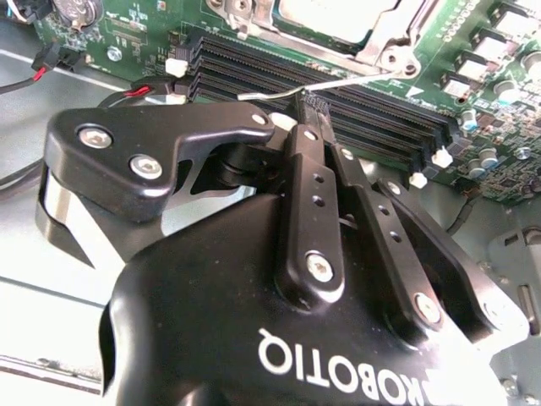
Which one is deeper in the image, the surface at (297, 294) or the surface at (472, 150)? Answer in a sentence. That's the surface at (472, 150).
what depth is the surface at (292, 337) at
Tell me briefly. About 0.064 metres from the camera.
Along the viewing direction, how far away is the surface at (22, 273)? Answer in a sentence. The surface at (22, 273) sits about 0.133 metres away.
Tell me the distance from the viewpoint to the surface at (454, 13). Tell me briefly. 0.130 metres.
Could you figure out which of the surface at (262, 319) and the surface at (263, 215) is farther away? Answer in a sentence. My answer is the surface at (263, 215).
